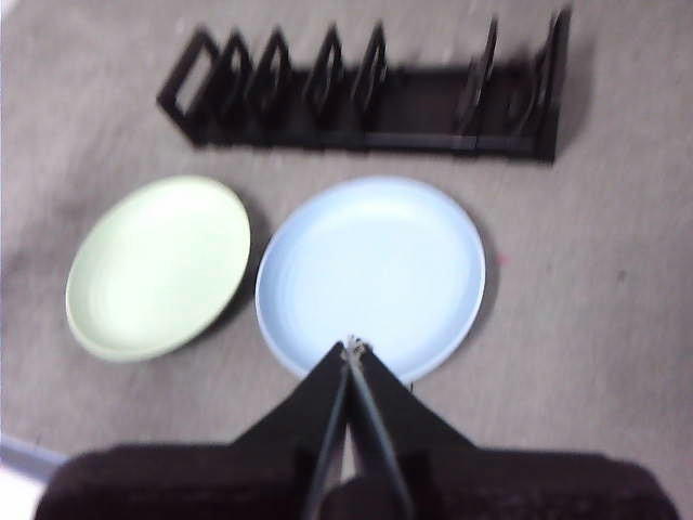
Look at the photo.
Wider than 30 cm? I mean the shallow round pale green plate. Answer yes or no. no
